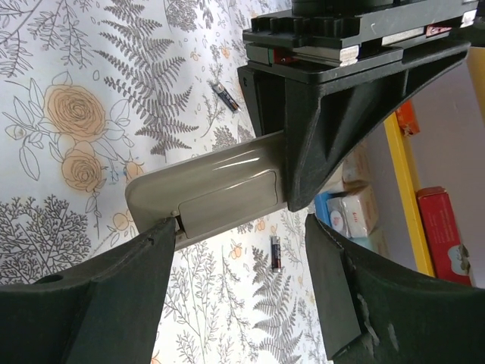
Would moving the gripper 8.7 centimeters in its pointing direction leave it still before the red box near <447, 249>? (Y/N) Answer: Y
